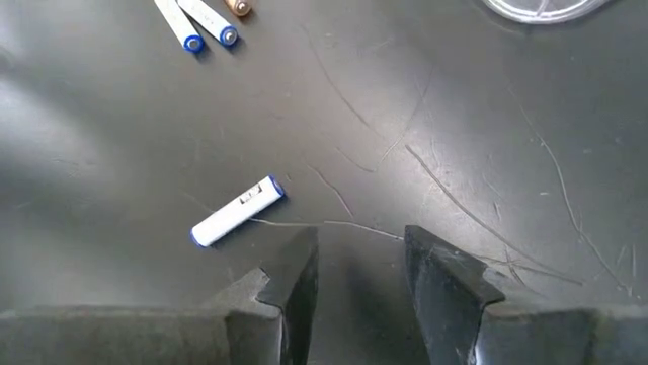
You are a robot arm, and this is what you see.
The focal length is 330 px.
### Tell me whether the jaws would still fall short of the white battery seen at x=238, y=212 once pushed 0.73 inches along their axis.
yes

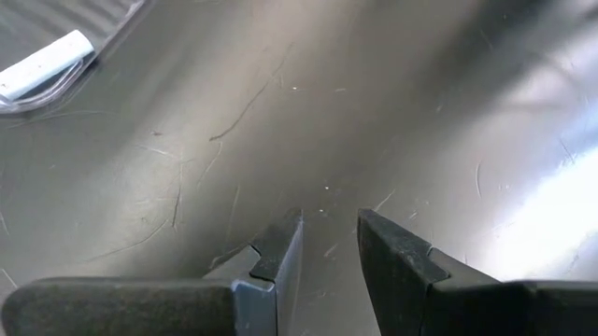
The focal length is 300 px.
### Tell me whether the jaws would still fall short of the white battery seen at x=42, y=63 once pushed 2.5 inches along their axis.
no

